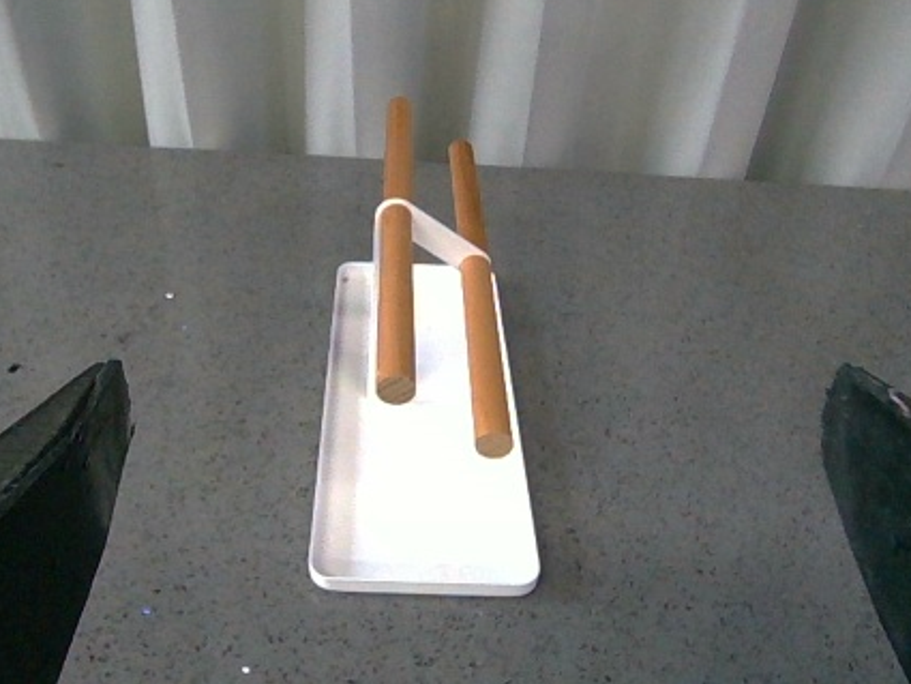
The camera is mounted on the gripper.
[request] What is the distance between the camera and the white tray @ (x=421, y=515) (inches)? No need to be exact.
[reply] 16 inches
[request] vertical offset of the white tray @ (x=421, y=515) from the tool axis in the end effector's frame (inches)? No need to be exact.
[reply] 10 inches down
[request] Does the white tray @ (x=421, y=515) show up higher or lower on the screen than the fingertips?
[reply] lower
